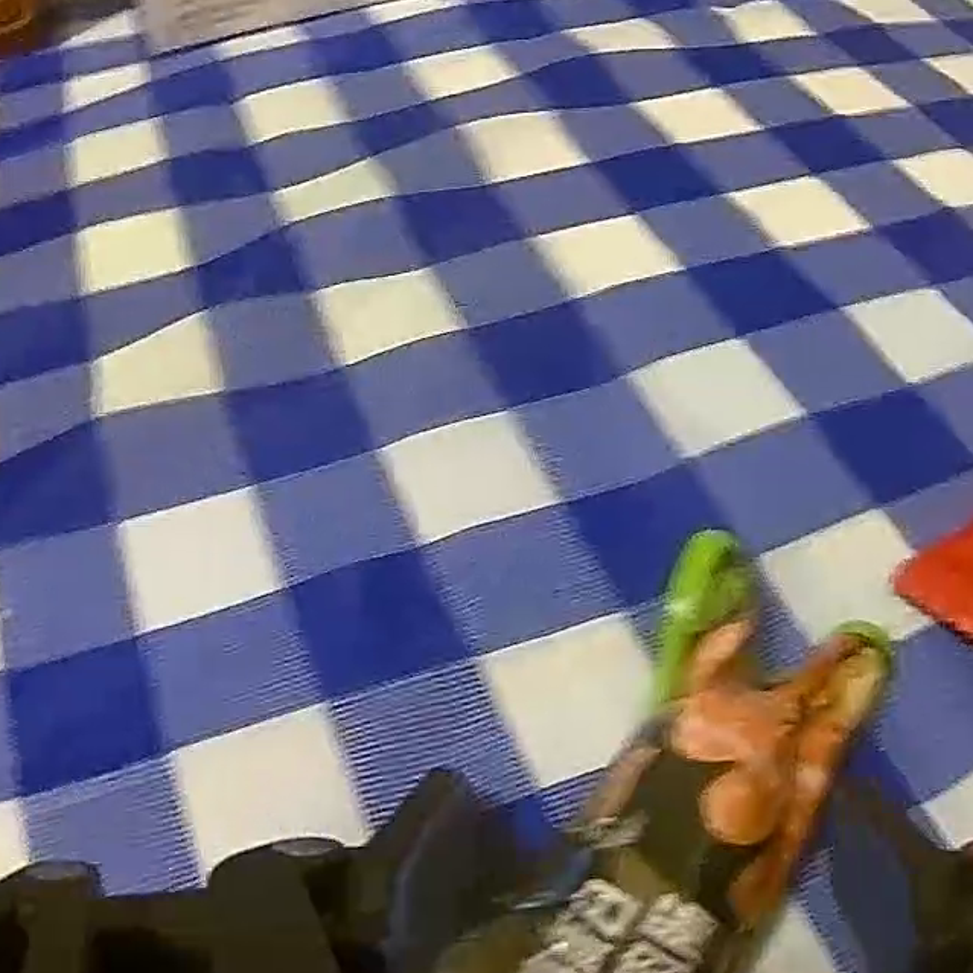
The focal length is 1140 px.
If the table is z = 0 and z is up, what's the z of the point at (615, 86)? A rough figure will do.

Roughly 0 inches

